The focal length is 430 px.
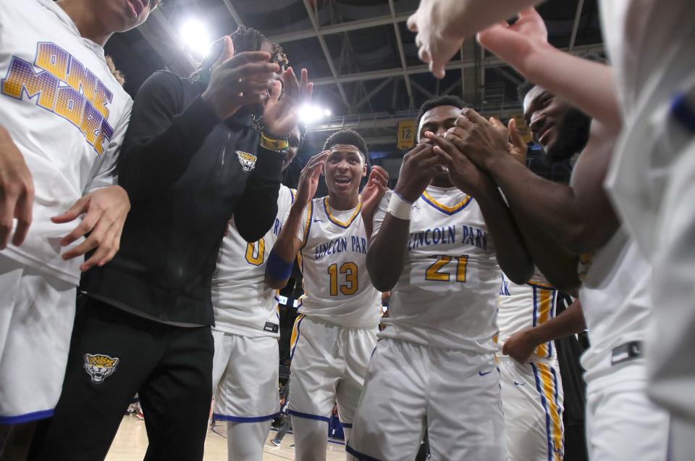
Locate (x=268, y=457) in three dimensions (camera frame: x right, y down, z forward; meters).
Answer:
(-0.99, 2.82, 5.29)

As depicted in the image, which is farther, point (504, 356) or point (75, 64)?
point (504, 356)

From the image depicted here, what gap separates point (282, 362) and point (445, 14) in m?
13.5

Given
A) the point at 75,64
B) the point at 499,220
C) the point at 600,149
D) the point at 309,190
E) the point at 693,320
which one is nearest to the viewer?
the point at 693,320

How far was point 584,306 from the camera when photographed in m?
1.33

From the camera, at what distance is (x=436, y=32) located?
0.90 metres

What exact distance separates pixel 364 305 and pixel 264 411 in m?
1.07

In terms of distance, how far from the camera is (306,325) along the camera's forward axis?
125 inches

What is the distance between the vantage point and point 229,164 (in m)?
1.79

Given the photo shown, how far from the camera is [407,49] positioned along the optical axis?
9.48 meters

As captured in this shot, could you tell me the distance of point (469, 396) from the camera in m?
1.91

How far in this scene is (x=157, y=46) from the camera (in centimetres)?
769

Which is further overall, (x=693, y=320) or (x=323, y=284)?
(x=323, y=284)

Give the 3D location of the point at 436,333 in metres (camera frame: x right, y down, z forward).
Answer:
(0.42, 0.49, 2.04)

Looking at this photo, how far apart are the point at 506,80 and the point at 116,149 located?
10.2m

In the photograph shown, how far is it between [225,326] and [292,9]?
24.3 ft

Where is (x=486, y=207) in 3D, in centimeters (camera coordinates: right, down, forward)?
(56, -9, 172)

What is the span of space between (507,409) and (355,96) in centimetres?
898

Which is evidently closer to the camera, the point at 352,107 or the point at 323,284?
the point at 323,284

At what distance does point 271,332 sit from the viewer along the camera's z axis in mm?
2740

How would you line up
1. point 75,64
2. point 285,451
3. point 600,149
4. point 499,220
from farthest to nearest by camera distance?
point 285,451 → point 499,220 → point 75,64 → point 600,149

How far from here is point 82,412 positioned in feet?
4.12

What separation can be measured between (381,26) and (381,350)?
8431 mm
